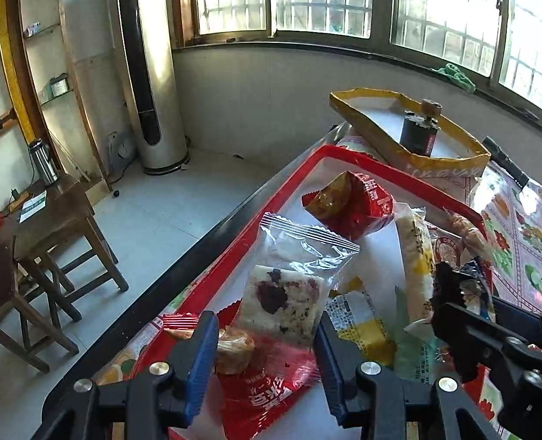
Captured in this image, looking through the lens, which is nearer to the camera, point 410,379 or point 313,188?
point 410,379

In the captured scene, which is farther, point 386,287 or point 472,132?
point 472,132

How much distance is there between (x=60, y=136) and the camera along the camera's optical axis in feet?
4.261

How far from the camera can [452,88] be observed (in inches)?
36.31

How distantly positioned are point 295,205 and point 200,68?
69.04 inches

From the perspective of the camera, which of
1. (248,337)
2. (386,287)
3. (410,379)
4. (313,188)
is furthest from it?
(313,188)

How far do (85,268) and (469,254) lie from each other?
1541 millimetres

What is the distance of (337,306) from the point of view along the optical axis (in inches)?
6.61

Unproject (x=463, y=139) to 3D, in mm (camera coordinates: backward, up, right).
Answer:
(-371, 153, 340)

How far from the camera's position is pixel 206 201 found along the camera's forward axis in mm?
1586

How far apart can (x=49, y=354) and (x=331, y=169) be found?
1.339 m

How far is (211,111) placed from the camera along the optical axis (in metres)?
1.764

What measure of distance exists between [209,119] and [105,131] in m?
0.798

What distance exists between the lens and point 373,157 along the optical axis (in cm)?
35.9

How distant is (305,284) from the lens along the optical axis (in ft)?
0.362

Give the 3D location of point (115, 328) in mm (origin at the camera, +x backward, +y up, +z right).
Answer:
(-200, -96, -143)

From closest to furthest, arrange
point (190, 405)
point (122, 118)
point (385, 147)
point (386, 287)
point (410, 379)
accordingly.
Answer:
point (190, 405)
point (410, 379)
point (386, 287)
point (385, 147)
point (122, 118)

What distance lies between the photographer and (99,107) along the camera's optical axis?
59.68 inches

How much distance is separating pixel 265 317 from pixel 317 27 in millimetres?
1710

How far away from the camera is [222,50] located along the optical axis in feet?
4.686

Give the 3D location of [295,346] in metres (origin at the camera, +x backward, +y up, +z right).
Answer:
(-0.099, -0.050, 0.010)

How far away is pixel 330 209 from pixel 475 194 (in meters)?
0.283

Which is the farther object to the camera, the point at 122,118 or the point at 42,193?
the point at 122,118
